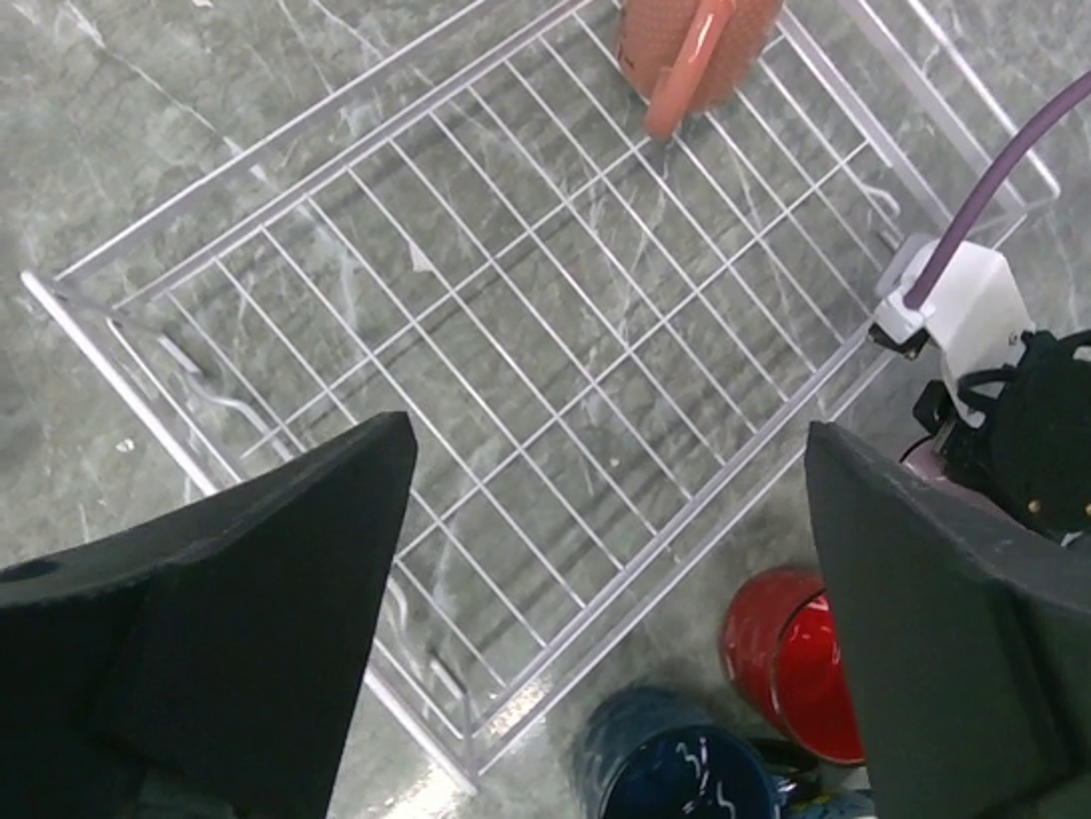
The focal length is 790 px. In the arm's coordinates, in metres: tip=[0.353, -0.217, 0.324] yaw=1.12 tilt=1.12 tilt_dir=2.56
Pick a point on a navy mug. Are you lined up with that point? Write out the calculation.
Navy mug: pixel (626, 739)
Going straight down, the gripper lands at: (490, 487)
Gap right in the image ≈ 0.066 m
Gap up in the image ≈ -0.120 m
Image right, in the arm's axes = (cos(yaw), sin(yaw)) = (cos(1.12), sin(1.12)) = (0.436, 0.900)
Image up, in the arm's axes = (-sin(yaw), cos(yaw)) = (-0.900, 0.436)
Move = gap right × image right + gap up × image up = 0.066 × (0.436, 0.900) + (-0.120) × (-0.900, 0.436) = (0.137, 0.007) m
Goal = tip + move = (0.353, -0.217) + (0.137, 0.007) = (0.490, -0.210) m
Length of the move = √(0.137² + 0.007²) = 0.137 m
Lined up (within 0.02 m)? 0.137 ≥ 0.02, so no
